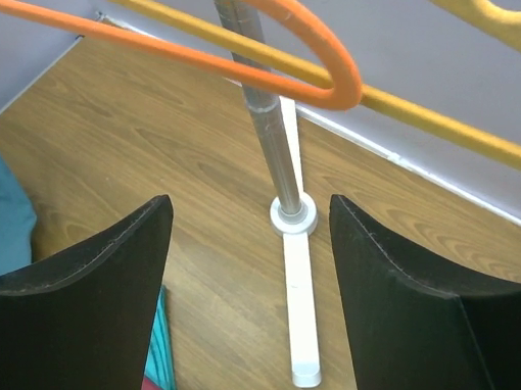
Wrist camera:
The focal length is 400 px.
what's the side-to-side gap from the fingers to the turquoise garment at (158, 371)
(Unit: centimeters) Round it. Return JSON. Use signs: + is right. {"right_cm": -11}
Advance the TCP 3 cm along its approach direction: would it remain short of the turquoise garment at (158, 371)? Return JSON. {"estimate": false}
